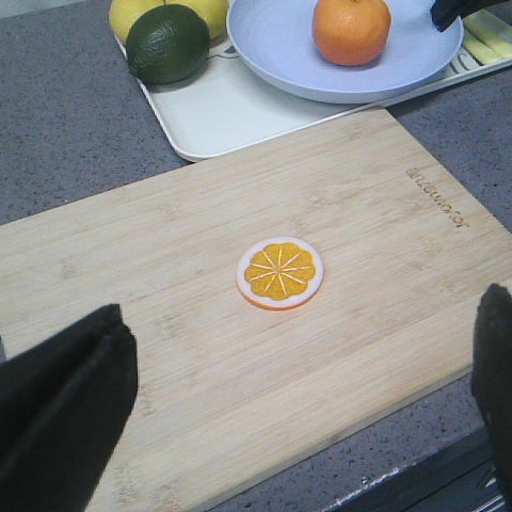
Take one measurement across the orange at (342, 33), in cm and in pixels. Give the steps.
Physical size ≈ 7.1 cm
Edges: (314, 33), (387, 33)
Size in the image = 387 − 314 = 73 px
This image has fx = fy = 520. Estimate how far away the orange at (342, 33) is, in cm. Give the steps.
Depth = focal length × physical size ÷ size in the image = 520 × 7.1 ÷ 73 = 50.6 cm
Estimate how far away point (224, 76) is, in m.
0.530
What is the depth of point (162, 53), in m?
0.479
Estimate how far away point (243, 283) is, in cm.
33.7
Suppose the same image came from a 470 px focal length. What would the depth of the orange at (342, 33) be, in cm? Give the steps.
Depth = focal length × physical size ÷ size in the image = 470 × 7.1 ÷ 73 = 45.7 cm
